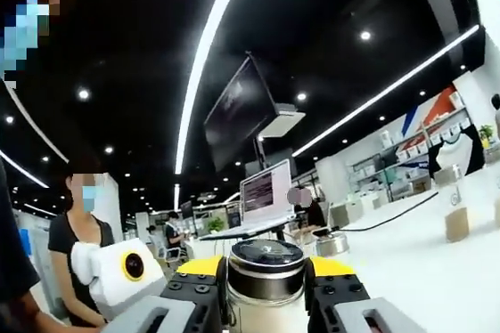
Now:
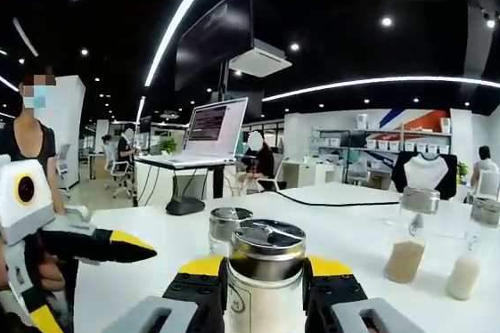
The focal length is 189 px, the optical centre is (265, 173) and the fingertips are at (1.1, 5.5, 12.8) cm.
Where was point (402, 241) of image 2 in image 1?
[449, 213]
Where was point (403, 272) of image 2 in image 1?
[459, 232]
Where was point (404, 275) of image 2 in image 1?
[461, 234]
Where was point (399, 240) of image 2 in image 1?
[447, 214]
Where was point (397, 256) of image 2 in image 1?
[450, 225]
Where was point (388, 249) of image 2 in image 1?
[444, 228]
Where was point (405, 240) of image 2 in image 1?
[450, 212]
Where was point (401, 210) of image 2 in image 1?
[439, 192]
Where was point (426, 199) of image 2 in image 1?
[450, 172]
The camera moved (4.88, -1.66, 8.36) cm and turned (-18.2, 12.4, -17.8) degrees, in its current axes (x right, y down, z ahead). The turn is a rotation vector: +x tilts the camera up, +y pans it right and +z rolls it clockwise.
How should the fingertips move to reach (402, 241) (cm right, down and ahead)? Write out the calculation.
In image 1: (449, 213)
Lens distortion: too large to triangulate
Depth by eye: about 17.5 cm
Right of the camera: about 16.8 cm
Down from the camera: about 8.4 cm
Offset = (right, down, depth) - fingertips = (16.8, 8.4, 17.5) - (1.1, 5.5, 12.8) = (15.7, 2.9, 4.7) cm
Between the fingers? no
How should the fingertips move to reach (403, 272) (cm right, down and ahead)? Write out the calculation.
In image 1: (459, 232)
Lens distortion: too large to triangulate
Depth by eye: about 16.4 cm
Right of the camera: about 17.3 cm
Down from the camera: about 12.4 cm
Offset = (right, down, depth) - fingertips = (17.3, 12.4, 16.4) - (1.1, 5.5, 12.8) = (16.2, 6.9, 3.6) cm
Between the fingers? no
